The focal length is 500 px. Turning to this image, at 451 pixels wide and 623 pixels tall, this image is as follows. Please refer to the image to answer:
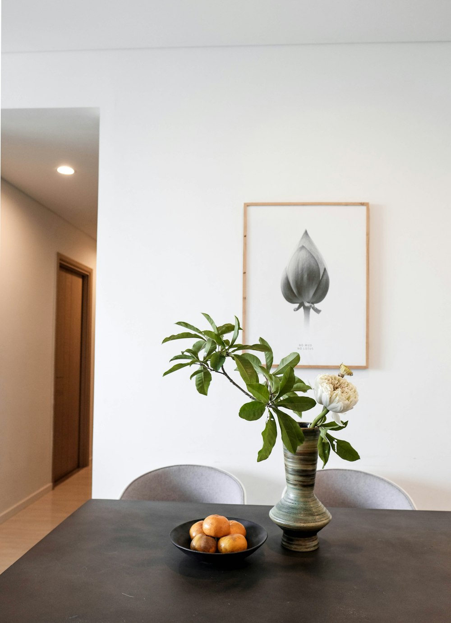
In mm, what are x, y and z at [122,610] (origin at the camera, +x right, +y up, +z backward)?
(-199, -579, -969)

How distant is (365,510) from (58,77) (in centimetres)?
241

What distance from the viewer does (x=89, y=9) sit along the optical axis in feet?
7.26

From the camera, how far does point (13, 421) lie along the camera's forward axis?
3.75 meters

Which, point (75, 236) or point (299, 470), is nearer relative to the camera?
point (299, 470)

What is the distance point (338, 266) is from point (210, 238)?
0.62 m

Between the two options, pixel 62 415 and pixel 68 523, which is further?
pixel 62 415

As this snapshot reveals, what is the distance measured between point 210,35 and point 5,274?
223cm

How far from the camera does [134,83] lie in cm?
249

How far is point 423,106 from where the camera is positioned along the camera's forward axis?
94.7 inches

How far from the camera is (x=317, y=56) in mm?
2445

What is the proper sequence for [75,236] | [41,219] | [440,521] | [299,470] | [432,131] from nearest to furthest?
1. [299,470]
2. [440,521]
3. [432,131]
4. [41,219]
5. [75,236]

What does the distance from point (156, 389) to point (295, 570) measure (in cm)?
135

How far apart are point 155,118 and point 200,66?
34 centimetres

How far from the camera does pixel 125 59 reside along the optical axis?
250 cm

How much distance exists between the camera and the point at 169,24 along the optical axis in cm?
231

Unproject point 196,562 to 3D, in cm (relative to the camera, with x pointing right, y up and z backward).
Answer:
(-7, -60, -119)

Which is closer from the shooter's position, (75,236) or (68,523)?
(68,523)

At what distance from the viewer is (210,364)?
119cm

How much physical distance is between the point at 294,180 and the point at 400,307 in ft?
2.60

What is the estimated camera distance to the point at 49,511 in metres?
3.84

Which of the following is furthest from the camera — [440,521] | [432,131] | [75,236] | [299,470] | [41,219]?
[75,236]

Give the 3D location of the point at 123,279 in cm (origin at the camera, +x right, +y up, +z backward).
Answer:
(-50, 16, -243)
